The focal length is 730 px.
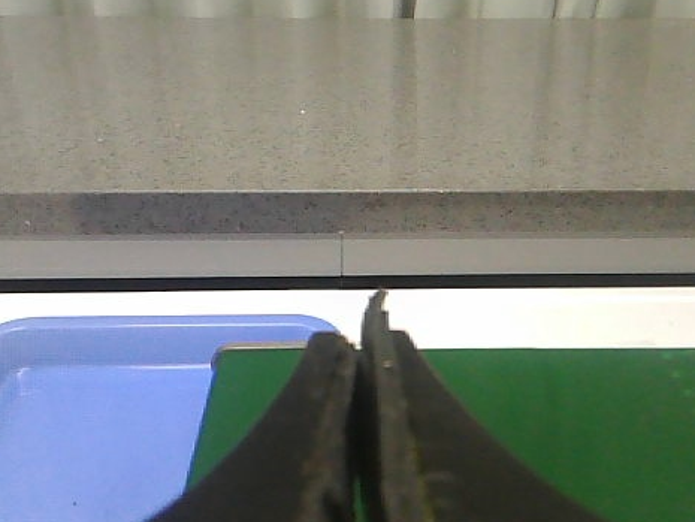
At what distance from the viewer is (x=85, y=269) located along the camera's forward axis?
0.632 metres

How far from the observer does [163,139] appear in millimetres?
686

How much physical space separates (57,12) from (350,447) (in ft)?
3.964

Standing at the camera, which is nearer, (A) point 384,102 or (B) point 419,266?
(B) point 419,266

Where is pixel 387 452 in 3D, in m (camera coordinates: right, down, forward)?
(0.004, 0.021, 0.082)

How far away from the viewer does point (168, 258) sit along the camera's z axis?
2.048 feet

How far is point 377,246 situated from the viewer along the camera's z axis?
0.617m

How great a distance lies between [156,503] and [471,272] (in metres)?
0.319

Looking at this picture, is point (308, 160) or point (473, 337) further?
point (308, 160)

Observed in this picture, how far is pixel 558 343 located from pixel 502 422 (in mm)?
190

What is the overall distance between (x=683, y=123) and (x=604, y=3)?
0.487m

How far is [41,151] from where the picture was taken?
2.167 feet

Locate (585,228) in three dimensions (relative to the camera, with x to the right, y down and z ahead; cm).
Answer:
(19.6, -2.7, 60.3)

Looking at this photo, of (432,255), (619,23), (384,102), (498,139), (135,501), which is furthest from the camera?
(619,23)

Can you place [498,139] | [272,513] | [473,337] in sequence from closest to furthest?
[272,513], [473,337], [498,139]

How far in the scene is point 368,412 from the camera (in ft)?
0.342

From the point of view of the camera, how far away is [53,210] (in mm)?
594

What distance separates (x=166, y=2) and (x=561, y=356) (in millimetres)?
918

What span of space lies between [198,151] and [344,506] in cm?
60.3

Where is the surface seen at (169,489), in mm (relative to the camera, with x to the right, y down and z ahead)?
(-105, 134, 448)

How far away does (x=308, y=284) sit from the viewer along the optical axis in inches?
25.28

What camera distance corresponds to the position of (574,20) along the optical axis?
112.0 centimetres
